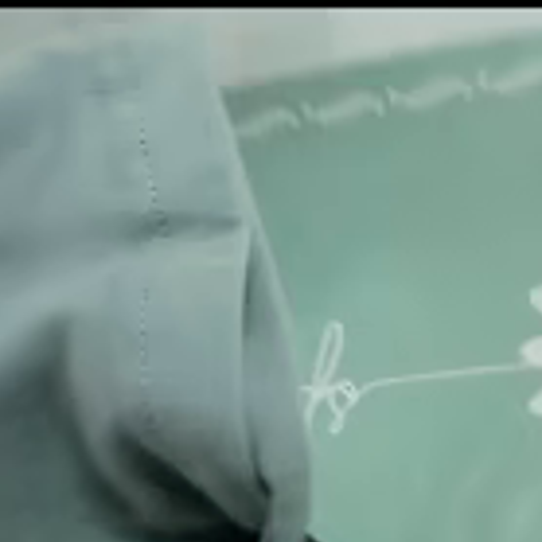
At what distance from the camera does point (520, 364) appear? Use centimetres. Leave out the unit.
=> 35.6
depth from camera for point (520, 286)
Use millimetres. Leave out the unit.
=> 360
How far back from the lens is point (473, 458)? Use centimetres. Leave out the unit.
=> 35.6
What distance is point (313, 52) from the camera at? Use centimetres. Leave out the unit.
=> 39.6
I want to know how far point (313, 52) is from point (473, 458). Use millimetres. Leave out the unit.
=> 184
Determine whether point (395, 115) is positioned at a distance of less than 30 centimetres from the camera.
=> no
